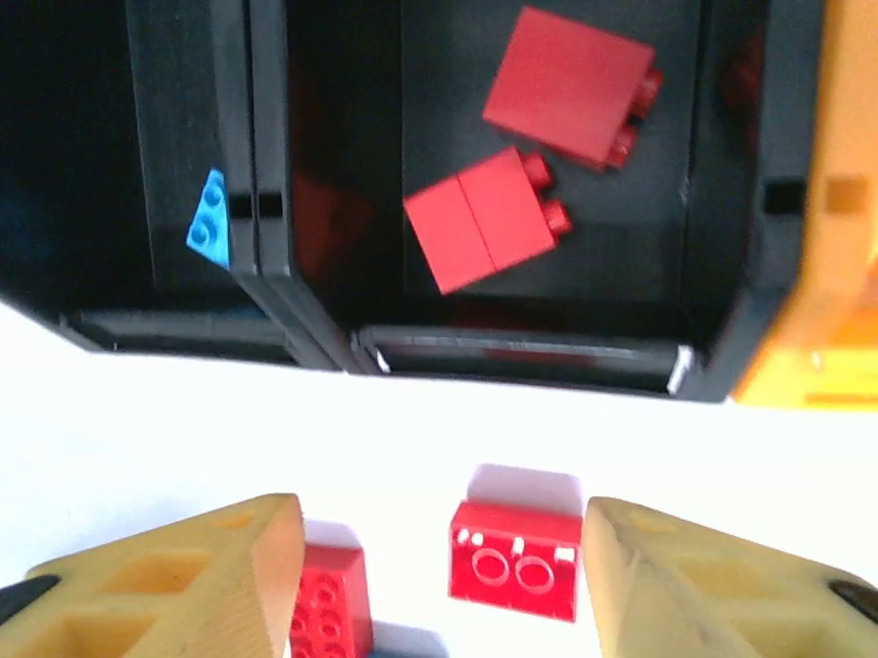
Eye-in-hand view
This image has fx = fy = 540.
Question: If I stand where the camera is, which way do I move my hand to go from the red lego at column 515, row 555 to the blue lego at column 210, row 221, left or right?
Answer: Left.

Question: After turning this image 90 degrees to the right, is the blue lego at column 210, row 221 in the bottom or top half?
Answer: Top.

